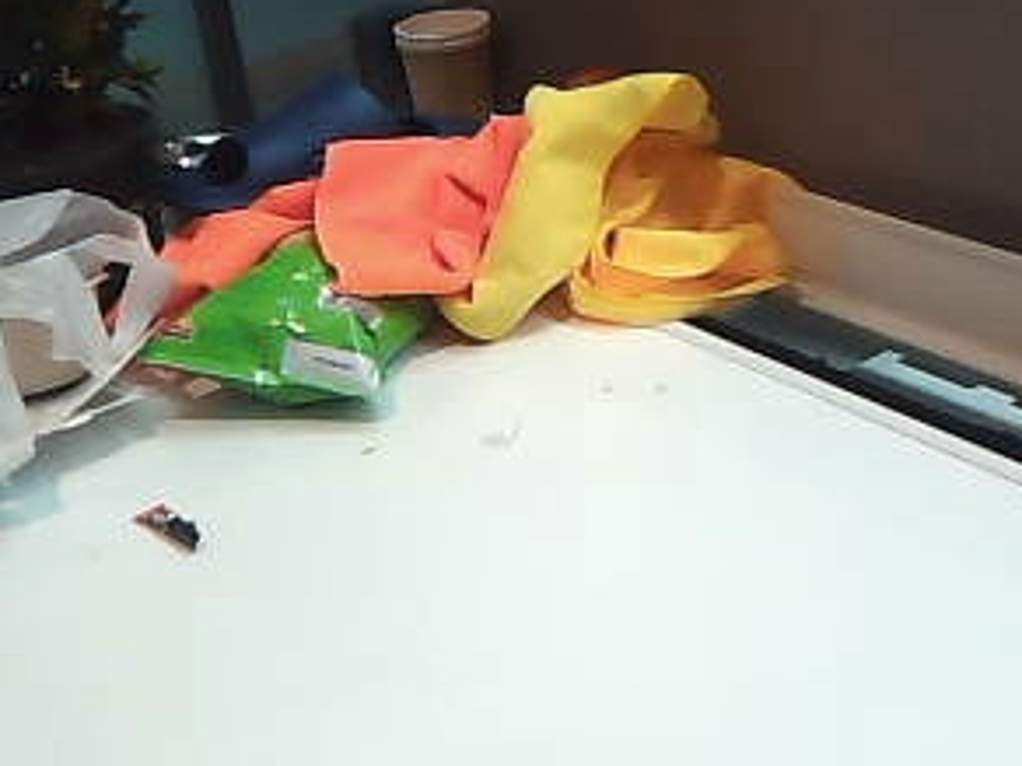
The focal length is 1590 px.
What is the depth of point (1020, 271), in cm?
84.6
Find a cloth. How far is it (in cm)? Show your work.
Location: (407, 208)
Edges: (315, 213), (497, 203)
Size in pixels = sqrt((497 - 315)**2 + (213 - 203)**2) = 182 px
True size ~ 11.2 cm
Depth = focal length * true size / size in pixels = 1590 * 11.2 / 182 = 97.8 cm
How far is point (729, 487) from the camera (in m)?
0.788
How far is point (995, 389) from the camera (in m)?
0.841
